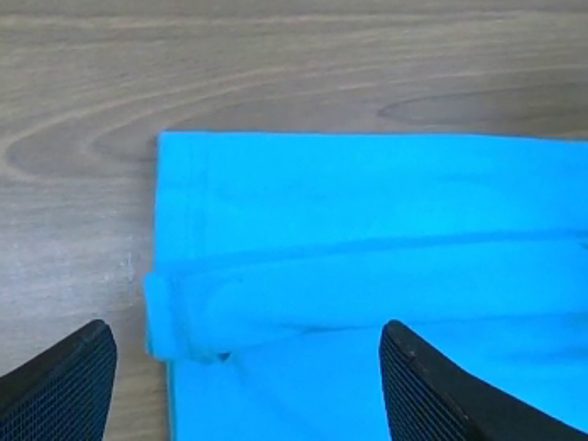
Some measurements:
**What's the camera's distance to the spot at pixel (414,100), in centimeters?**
approx. 28.9 centimeters

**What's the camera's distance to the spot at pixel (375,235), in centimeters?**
approx. 27.3 centimeters

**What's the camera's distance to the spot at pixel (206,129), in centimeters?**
approx. 27.0 centimeters

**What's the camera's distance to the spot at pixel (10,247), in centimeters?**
approx. 25.0 centimeters

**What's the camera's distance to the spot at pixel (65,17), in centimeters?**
approx. 26.5 centimeters

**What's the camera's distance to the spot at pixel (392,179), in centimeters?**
approx. 28.0 centimeters

